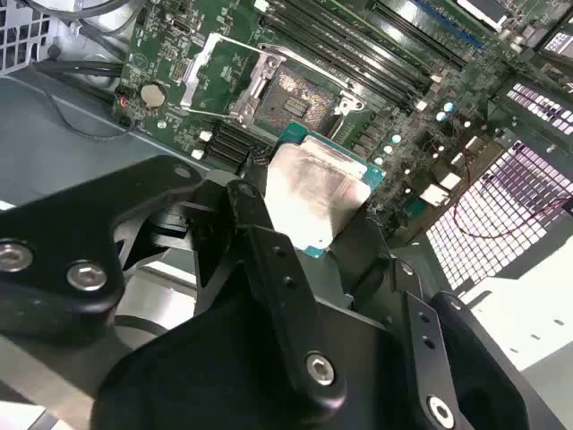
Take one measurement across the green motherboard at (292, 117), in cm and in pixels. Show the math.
Real size ≈ 33.2 cm
Endpoints: (115, 117), (488, 117)
Size in the image = 488 − 115 = 373 px
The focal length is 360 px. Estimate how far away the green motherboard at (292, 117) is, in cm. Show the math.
Distance from the camera = focal length × real size / size in the image = 360 × 33.2 / 373 = 32.0 cm
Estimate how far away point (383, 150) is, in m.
0.33
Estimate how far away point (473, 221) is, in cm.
29.2
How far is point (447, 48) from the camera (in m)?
0.28
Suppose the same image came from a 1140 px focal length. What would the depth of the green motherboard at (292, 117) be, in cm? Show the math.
Distance from the camera = focal length × real size / size in the image = 1140 × 33.2 / 373 = 101.5 cm
